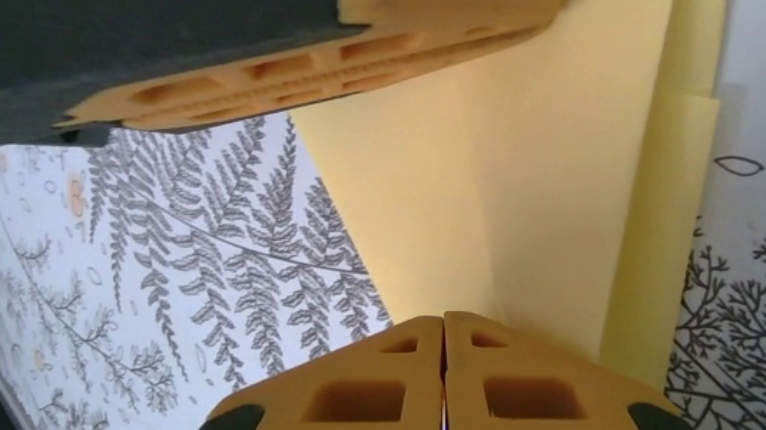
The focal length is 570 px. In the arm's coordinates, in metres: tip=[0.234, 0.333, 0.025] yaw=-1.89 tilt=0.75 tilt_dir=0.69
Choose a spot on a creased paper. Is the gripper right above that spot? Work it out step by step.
Creased paper: at (583, 82)
Spot straight below the gripper: (482, 321)
Offset right in the picture ~ 0.020 m
Offset up in the picture ~ 0.044 m
Picture right, in the arm's axes = (cos(yaw), sin(yaw)) = (cos(-1.89), sin(-1.89)) = (-0.314, -0.949)
Picture up, in the arm's axes = (-sin(yaw), cos(yaw)) = (0.949, -0.314)
Move = offset right * picture right + offset up * picture up = 0.020 * (-0.314, -0.949) + 0.044 * (0.949, -0.314) = (0.035, -0.033) m
New position = tip + move = (0.234, 0.333) + (0.035, -0.033) = (0.269, 0.300) m
Distance to move = sqrt(0.035**2 + (-0.033)**2) = 0.048 m
Lined up (within 0.02 m)? 0.048 >= 0.02, so no
